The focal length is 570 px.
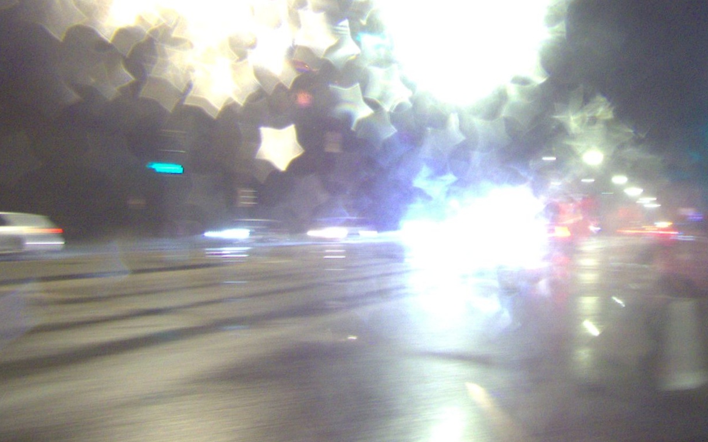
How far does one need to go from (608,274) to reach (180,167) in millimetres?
11865

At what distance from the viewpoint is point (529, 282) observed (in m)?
12.9

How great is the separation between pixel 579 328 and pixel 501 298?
295cm

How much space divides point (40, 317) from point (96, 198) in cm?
3554

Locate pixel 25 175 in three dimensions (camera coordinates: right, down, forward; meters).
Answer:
(-19.95, -2.68, 36.46)

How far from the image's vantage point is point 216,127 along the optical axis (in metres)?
56.8

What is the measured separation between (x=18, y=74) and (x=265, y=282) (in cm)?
3323

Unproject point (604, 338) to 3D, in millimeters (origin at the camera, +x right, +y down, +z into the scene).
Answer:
(3253, 1464, 7230)

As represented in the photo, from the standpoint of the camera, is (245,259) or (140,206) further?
(140,206)

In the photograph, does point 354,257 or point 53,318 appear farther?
point 354,257

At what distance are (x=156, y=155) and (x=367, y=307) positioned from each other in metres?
8.91

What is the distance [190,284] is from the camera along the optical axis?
10865 millimetres

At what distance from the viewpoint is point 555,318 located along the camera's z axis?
8.49 metres

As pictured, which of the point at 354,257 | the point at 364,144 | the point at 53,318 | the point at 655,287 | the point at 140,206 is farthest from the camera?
the point at 364,144

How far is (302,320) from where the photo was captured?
7643 mm

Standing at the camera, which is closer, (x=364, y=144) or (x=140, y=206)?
(x=140, y=206)

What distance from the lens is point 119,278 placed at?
1195 cm

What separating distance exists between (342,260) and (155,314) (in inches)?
389

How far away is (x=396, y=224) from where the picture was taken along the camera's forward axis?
211ft

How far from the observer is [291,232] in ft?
162

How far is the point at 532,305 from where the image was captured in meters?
9.56

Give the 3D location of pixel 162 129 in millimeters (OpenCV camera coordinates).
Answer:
(-5063, -2326, 15626)

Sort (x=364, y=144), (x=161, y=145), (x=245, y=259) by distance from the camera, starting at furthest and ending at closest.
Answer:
(x=364, y=144) → (x=245, y=259) → (x=161, y=145)
